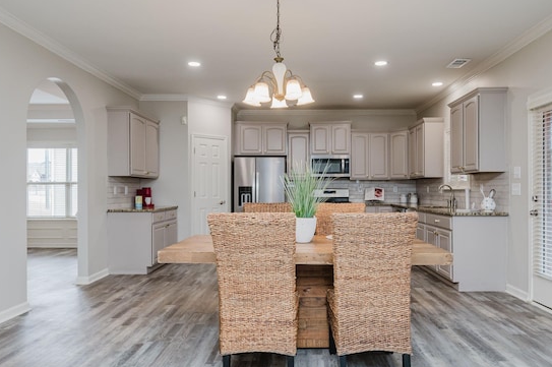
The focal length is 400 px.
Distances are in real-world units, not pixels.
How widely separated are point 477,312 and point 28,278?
5.13m

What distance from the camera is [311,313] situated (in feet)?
8.97

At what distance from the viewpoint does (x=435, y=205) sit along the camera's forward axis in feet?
21.1

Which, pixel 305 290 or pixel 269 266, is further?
pixel 305 290

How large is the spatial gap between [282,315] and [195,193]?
4.55m

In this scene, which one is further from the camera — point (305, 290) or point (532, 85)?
point (532, 85)

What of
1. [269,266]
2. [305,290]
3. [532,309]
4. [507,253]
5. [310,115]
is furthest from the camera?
[310,115]

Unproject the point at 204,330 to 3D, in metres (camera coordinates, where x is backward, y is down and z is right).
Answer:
(-3.16, 1.17, -0.56)

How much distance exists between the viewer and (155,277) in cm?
515

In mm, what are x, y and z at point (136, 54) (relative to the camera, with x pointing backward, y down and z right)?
(-4460, -1430, -1544)

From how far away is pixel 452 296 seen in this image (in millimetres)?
4152

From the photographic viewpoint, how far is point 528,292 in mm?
3904

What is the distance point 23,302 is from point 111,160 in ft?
7.14

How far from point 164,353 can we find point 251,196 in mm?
4402

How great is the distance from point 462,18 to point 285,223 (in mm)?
2707

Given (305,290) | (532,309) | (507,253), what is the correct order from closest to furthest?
1. (305,290)
2. (532,309)
3. (507,253)

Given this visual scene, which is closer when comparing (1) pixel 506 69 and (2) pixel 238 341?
(2) pixel 238 341

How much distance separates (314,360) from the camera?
260 cm

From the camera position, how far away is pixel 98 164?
508 cm

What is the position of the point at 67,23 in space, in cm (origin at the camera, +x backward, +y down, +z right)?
(-365, -145, -189)

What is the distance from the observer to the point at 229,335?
2.21 m

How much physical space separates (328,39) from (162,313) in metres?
3.07

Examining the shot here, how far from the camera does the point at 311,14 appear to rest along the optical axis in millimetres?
3447
